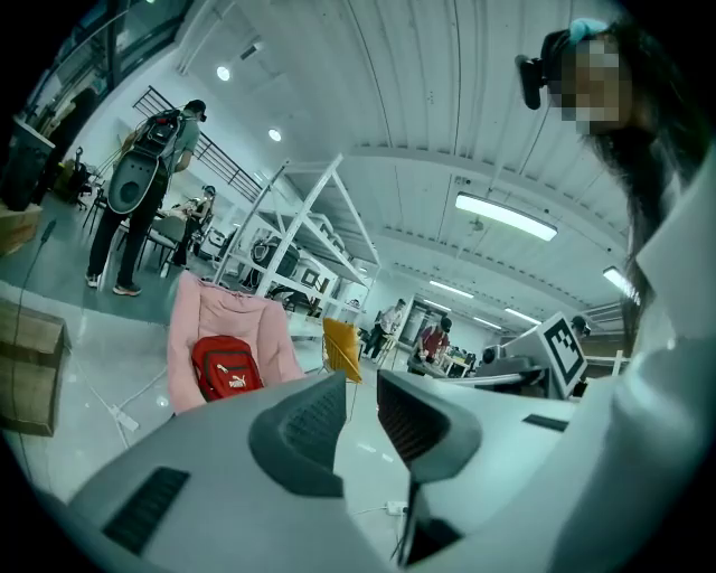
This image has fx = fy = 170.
is the backpack at (225, 368) further away than 0.8m from cam
Return JSON.
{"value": false}
Looking at this photo, what's the depth of the chair at (281, 348) (metres)? Return JSON.
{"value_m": 0.86}
Which is more close to camera, the point at (299, 368) or the point at (383, 190)? Return JSON.
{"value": "point at (299, 368)"}
What distance is the point at (465, 217) from the camera at (metres)? Return JSON.
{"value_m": 2.09}
Work out how far the point at (250, 188) is from the camera's viewpoint. Answer in metres. Return JSON.
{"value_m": 4.84}
